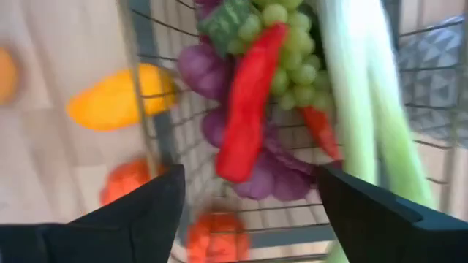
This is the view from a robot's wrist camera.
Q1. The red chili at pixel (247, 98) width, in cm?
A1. I'd estimate 2.9 cm.

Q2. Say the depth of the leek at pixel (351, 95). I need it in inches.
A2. I'd estimate 7.0 in.

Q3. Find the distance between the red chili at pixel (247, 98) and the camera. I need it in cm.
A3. Close to 17.1 cm.

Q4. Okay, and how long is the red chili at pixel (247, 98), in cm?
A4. I'd say 11.9 cm.

